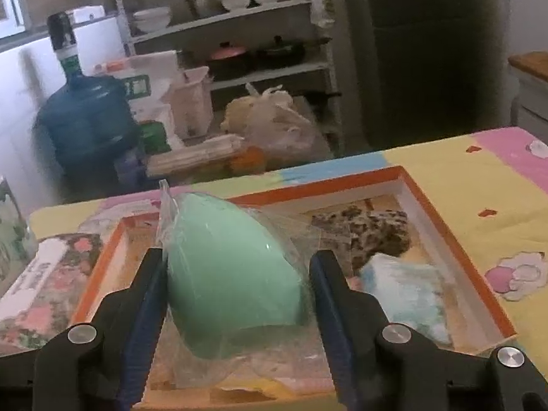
the mint-green bagged sponge depth (from camera): 4 inches
distance camera to the orange-rimmed tray: 10 inches
